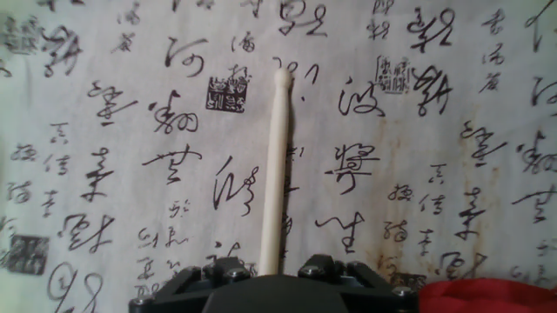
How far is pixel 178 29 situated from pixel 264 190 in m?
0.15

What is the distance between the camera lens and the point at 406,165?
32.5 cm

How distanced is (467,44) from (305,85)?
5.57 inches

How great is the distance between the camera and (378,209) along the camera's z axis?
1.058 feet

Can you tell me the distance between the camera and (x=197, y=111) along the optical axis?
1.045 feet

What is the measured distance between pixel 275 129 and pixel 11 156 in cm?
21.1

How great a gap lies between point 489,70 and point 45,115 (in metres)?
0.36

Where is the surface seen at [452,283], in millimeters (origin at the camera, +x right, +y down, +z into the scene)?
(137, 104, 315)

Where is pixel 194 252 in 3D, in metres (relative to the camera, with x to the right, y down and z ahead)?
(-0.070, 0.080, 0.316)

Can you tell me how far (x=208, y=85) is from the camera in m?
0.32

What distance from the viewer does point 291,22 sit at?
32.7cm

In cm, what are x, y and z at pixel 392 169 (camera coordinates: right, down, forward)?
(9.2, 1.4, 32.5)

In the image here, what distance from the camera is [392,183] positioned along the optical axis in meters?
0.32

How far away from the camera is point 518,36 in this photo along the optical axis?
334 millimetres

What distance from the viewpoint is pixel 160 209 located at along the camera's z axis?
316 mm

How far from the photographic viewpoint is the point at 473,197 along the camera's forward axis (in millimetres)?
326

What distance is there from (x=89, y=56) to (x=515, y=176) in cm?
36.4

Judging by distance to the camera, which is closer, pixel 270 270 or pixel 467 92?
pixel 270 270

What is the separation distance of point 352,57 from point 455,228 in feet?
0.54
